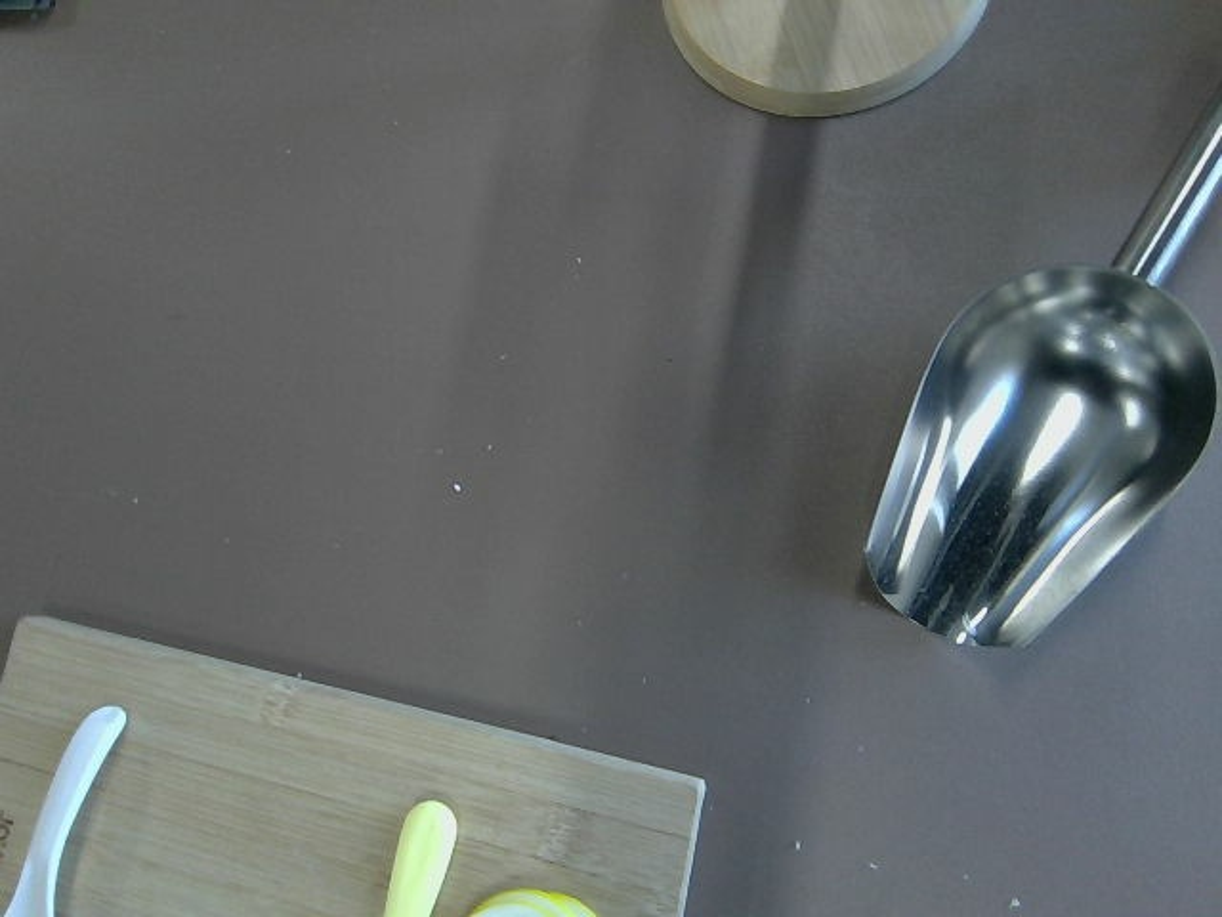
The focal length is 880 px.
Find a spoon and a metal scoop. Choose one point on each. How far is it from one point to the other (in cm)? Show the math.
Spoon: pixel (96, 736), depth ≈ 38.5 cm
Metal scoop: pixel (1062, 415), depth ≈ 33.4 cm
Gap across the image ≈ 41.9 cm
Depth gap = 38.5 − 33.4 = 5.1 cm
Total distance = √(gap across the image² + depth gap²) = √(41.9² + 5.1²) = 42.2 cm
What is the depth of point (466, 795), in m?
0.36
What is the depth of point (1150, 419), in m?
0.32
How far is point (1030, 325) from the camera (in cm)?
33.2
